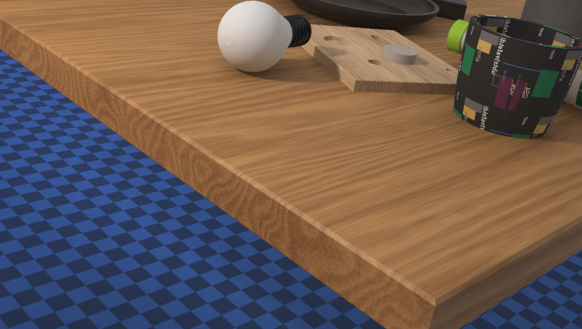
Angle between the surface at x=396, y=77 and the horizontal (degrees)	0°
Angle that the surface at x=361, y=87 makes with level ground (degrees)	90°
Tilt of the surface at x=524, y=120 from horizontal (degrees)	82°
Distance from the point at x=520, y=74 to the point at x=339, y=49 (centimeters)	17.6 centimeters
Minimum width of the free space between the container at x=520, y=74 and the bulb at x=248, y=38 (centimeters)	12.2 centimeters
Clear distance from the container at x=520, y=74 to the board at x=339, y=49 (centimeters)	1.3 centimeters
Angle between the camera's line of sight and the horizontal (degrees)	25°
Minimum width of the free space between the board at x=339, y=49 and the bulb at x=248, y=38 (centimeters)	2.1 centimeters
